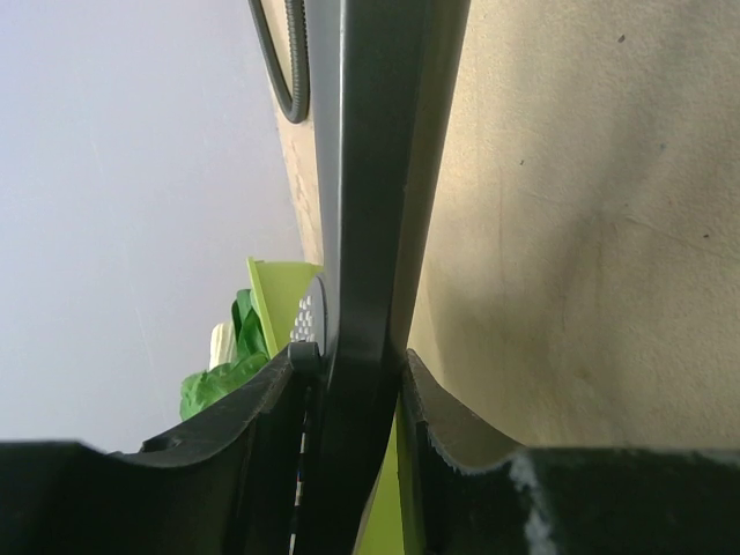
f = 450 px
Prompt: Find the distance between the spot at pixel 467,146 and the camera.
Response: Roughly 6 inches from the viewpoint.

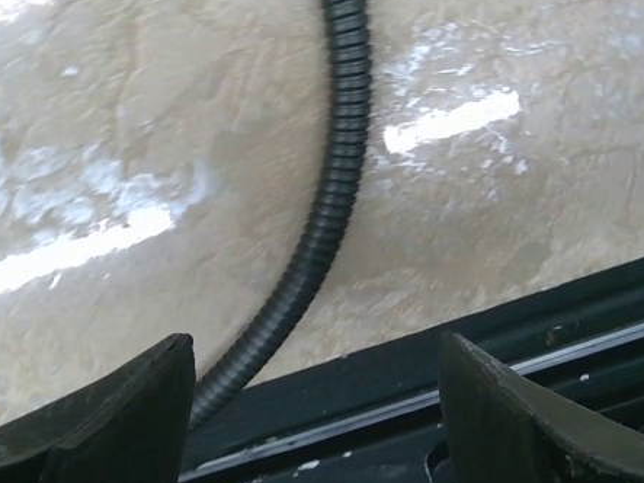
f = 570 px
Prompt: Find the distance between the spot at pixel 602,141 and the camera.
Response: Roughly 8 inches from the viewpoint.

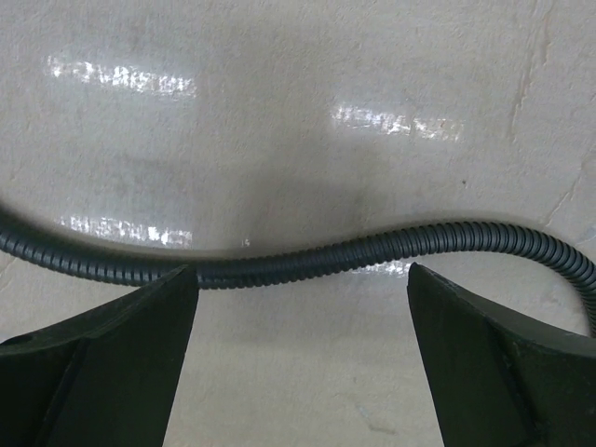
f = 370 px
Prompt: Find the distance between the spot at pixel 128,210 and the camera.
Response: Roughly 7 inches from the viewpoint.

